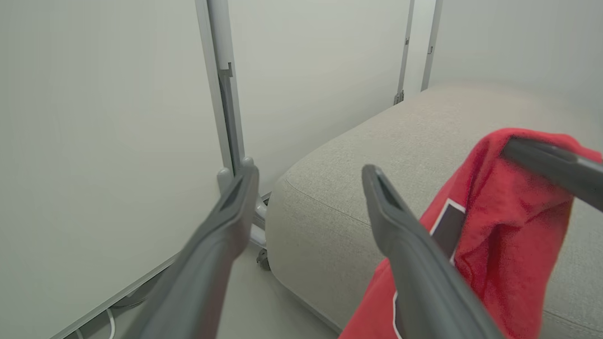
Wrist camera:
estimated depth of the surface at <502, 151>: 0.13 m
the surface at <410, 235> observed depth: 0.07 m
camera range to the surface at <183, 174>: 0.66 m
the surface at <576, 97> camera depth: 0.96 m
estimated depth of the surface at <569, 93>: 0.98 m
the surface at <554, 13> z distance from camera: 0.92 m
the surface at <517, 196> depth estimate: 0.12 m
